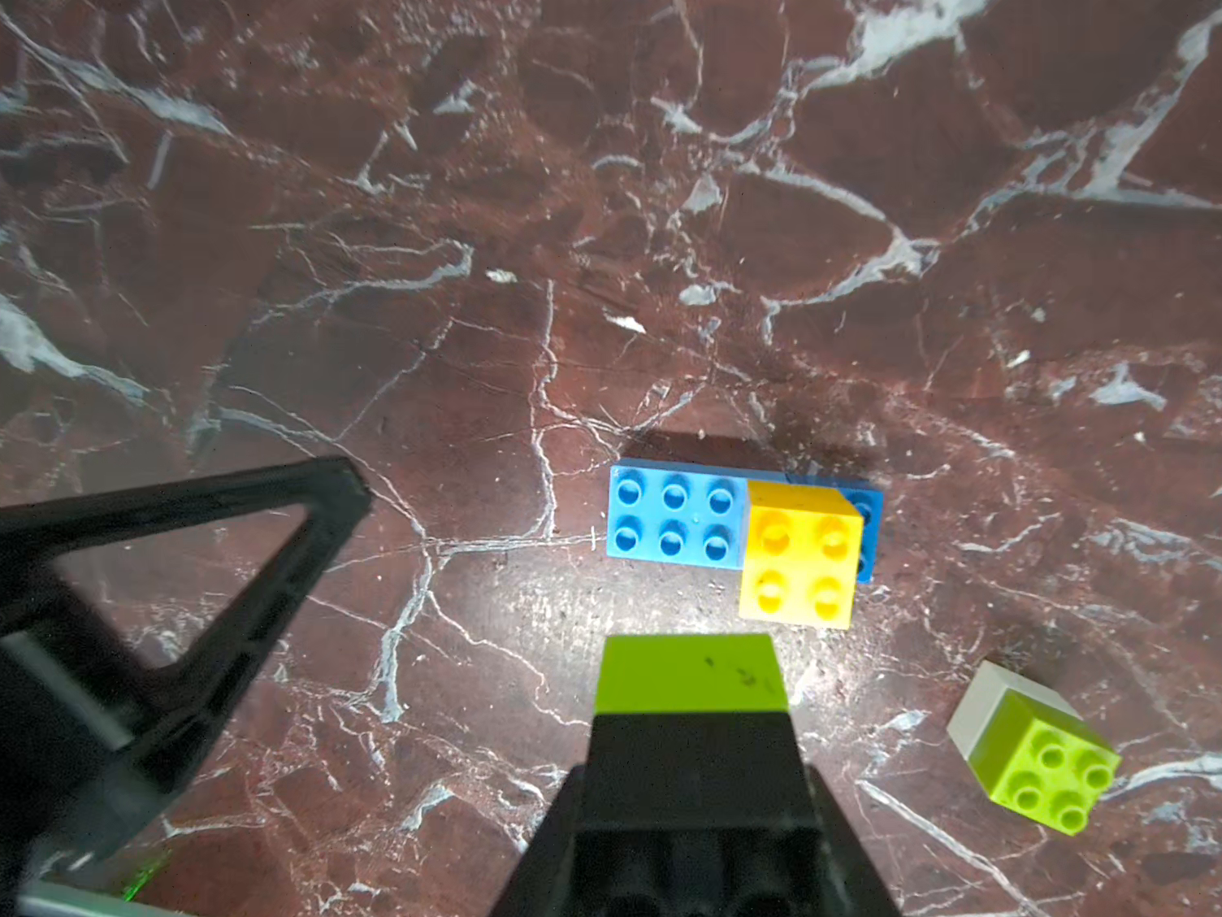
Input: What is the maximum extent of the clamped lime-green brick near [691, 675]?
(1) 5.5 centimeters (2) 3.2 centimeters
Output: (2)
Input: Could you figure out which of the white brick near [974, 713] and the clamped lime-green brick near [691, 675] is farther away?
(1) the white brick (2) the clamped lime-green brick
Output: (1)
